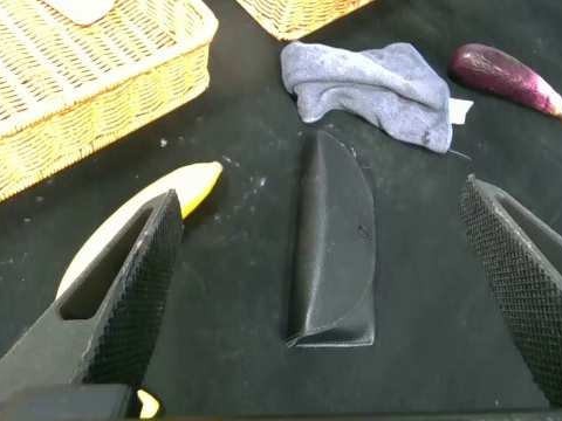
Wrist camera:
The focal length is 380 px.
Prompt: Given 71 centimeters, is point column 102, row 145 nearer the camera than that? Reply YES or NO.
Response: YES.

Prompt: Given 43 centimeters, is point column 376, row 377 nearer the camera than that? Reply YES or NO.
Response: YES.

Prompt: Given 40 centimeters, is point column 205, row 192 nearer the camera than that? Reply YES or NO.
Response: YES.

